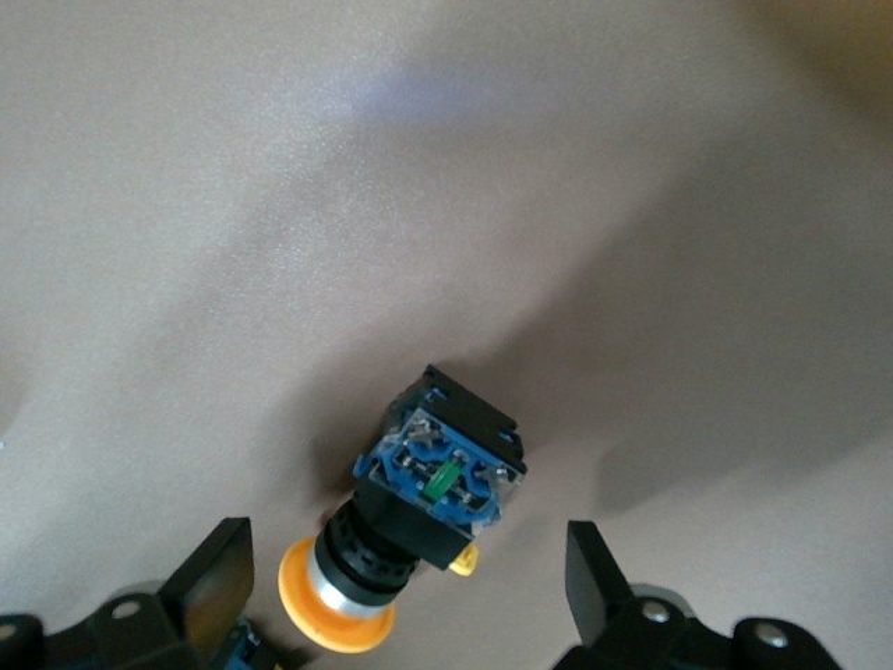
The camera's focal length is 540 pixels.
What left/right and up/down correction puts the yellow-capped button @ x=420, y=518 dead ahead of the jaws?
Right 3 mm, then up 17 mm
So how far away from us is the yellow-capped button @ x=420, y=518 in this picture?
135 mm
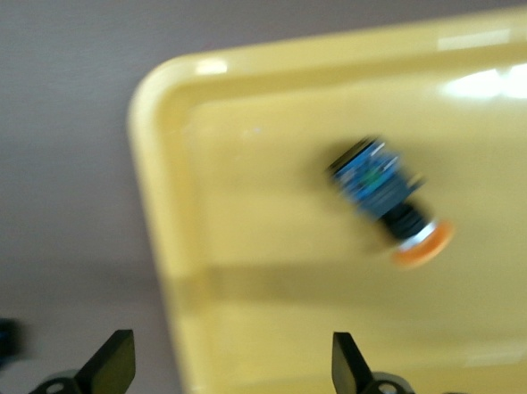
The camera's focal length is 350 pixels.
So how far away from us is the yellow tray @ x=265, y=294 in this picture?
256 mm
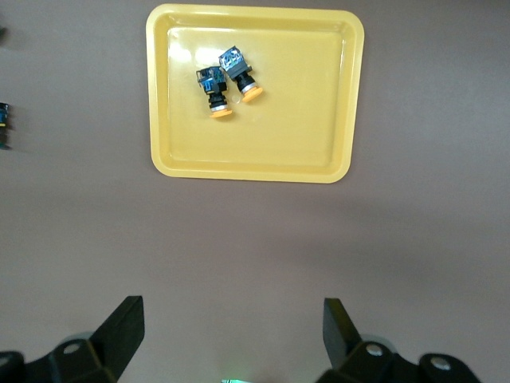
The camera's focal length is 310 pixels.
So how far away from us is the yellow tray @ x=263, y=152 in this picture?
540 mm
